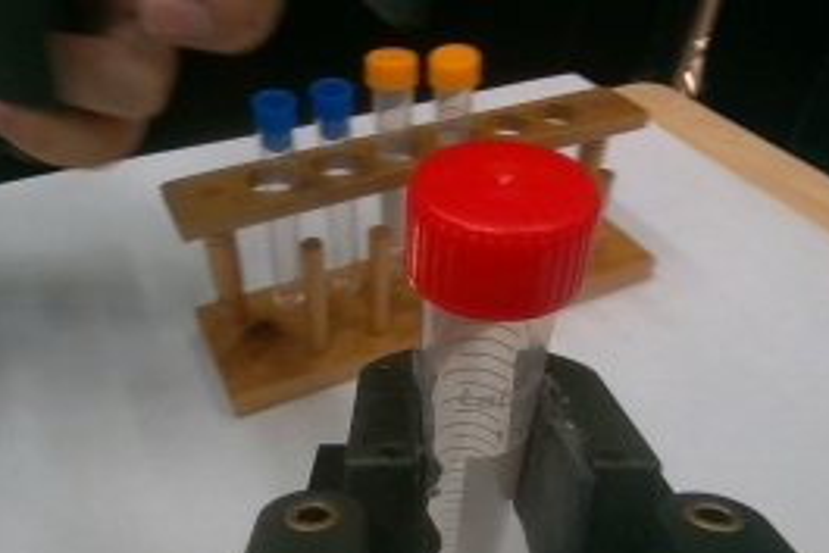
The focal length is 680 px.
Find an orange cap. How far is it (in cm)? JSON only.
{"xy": [389, 64], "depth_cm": 27.7}
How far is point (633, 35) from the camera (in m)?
1.451
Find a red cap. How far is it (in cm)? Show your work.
Pixel: (502, 195)
Opposite edges: (409, 226), (593, 235)
Span in pixels = √((593 - 409)² + (235 - 226)²) = 184 px
Actual span ≈ 1.6 cm
Depth = focal length · actual span / span in pixels = 680 · 1.6 / 184 = 5.9 cm
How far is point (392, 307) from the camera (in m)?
0.337
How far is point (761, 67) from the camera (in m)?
1.336
